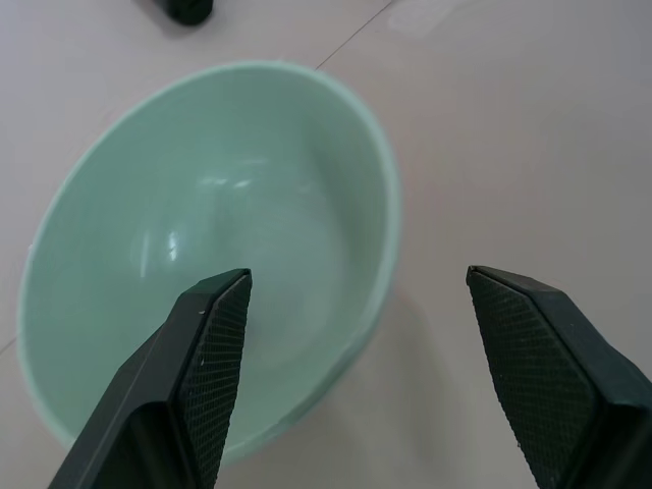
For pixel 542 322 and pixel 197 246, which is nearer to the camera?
pixel 542 322

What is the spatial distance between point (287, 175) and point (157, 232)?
63 mm

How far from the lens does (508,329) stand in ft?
0.26

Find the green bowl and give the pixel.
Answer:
(209, 266)

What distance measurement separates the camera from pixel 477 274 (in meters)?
0.10

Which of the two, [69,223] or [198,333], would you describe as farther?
[69,223]

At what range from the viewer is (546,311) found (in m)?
0.07

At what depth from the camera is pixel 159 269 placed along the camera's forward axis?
17.2cm

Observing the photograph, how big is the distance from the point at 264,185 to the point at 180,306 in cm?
10.6

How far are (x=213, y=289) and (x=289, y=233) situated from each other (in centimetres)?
8.3

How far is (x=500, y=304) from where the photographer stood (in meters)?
0.08

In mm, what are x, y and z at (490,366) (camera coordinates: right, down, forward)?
(36, 26, 91)

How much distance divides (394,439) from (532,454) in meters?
0.05

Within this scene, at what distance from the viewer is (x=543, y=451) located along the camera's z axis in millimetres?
69

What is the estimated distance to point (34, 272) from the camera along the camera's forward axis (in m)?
0.14

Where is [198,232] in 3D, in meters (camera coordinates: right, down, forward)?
(-0.057, -0.007, 0.176)

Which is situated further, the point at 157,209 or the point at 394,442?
the point at 157,209

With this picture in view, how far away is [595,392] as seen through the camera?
0.187ft
